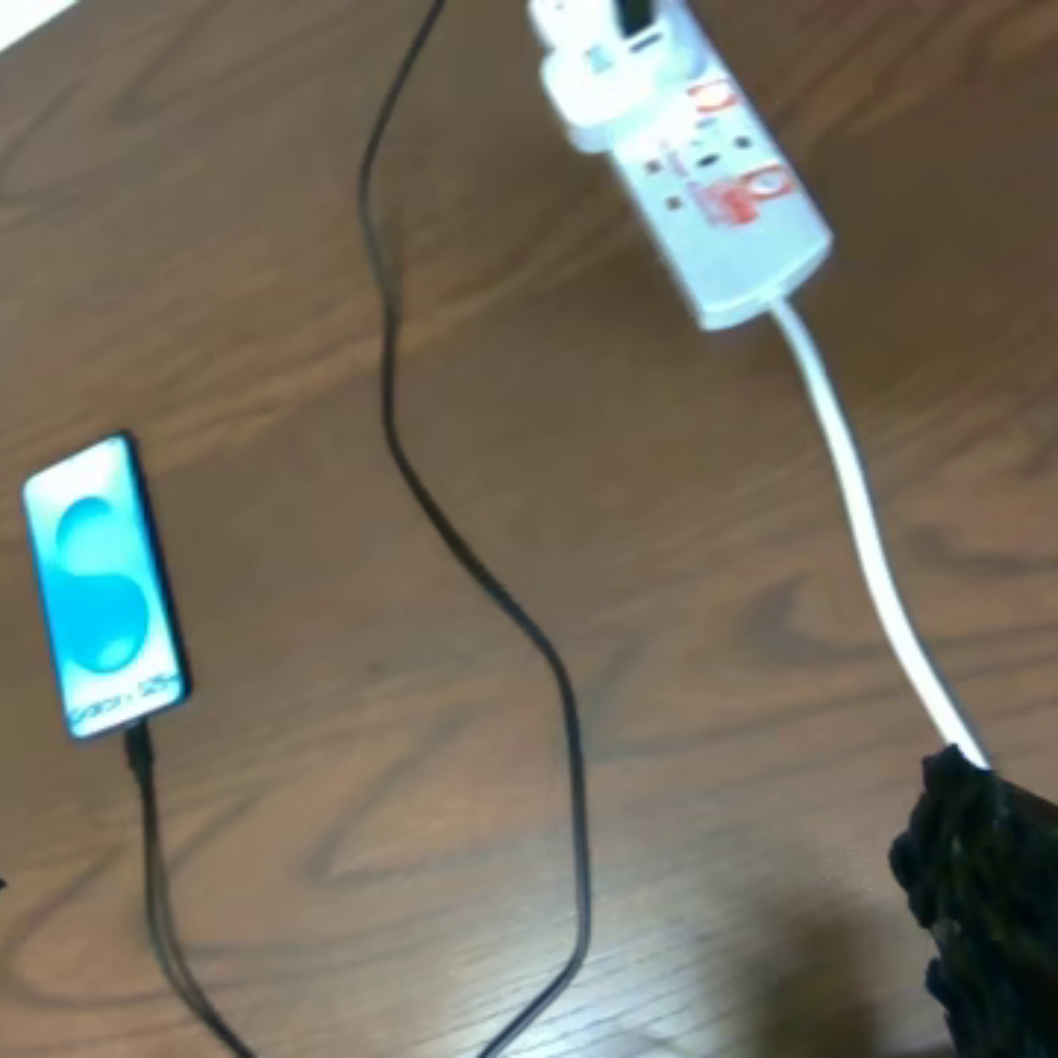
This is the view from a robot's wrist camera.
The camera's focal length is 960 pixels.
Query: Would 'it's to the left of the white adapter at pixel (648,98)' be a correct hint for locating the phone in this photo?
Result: yes
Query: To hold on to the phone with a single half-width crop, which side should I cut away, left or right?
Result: right
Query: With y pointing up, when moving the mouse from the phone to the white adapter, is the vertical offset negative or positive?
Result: positive
